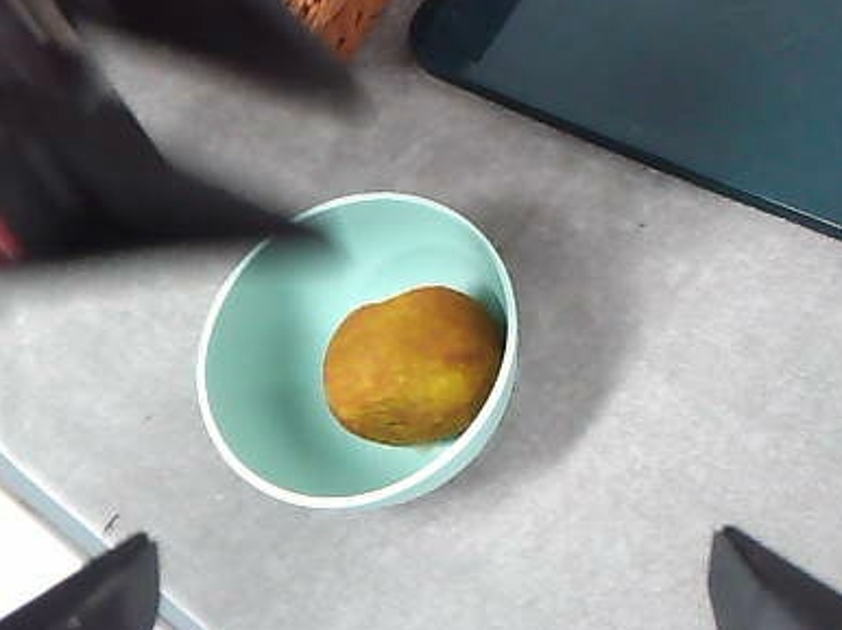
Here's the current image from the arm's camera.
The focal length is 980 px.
**Question:** Which half of the photo would you search to find the part of the bowl near x=254, y=378, right or left?
**Answer:** left

**Question:** Is a leftward sweep from the image centre the one that risks meeting the black tray near x=766, y=25?
**Answer:** no

